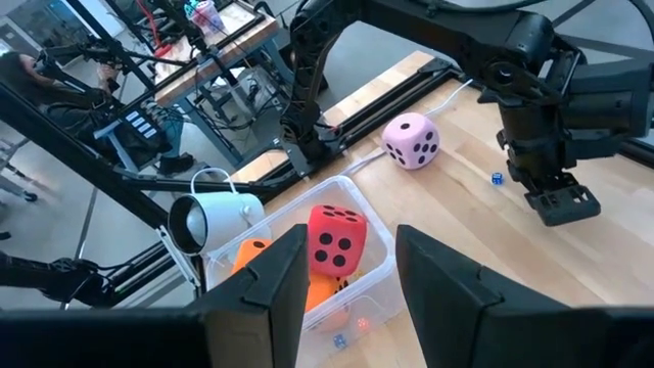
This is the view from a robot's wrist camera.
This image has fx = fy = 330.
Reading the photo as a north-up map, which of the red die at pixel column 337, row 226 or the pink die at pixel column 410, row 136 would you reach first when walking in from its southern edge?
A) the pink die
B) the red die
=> B) the red die
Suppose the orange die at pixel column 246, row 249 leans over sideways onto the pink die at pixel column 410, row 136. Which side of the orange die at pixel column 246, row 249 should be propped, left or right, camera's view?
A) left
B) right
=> B) right
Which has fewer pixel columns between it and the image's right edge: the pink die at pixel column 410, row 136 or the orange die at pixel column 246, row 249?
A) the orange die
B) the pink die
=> B) the pink die
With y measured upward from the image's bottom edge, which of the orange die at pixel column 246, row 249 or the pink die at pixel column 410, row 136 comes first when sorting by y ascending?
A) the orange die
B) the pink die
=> A) the orange die
